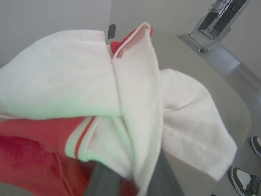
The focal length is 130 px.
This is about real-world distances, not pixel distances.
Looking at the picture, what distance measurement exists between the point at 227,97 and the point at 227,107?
0.04 metres

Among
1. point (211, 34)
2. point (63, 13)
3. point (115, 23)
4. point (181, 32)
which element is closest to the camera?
point (63, 13)

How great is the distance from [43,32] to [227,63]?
1.46 meters

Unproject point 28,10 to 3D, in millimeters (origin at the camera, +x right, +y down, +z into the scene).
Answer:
(-302, -260, 378)

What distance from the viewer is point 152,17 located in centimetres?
74.6

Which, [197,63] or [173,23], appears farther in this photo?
[173,23]

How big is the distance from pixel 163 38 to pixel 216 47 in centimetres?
116.3

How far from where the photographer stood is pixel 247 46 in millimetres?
1089

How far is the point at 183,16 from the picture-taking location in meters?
0.91

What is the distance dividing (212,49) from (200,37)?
18.3cm

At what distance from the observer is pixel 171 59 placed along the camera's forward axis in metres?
0.45

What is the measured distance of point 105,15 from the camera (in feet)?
1.79

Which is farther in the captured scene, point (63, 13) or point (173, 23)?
point (173, 23)

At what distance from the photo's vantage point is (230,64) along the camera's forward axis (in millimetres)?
1214

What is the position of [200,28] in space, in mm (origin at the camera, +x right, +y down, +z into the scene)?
(785, -774, 1421)

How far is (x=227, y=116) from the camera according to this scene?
38.1 cm

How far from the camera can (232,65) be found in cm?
121.3

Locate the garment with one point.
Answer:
(70, 81)
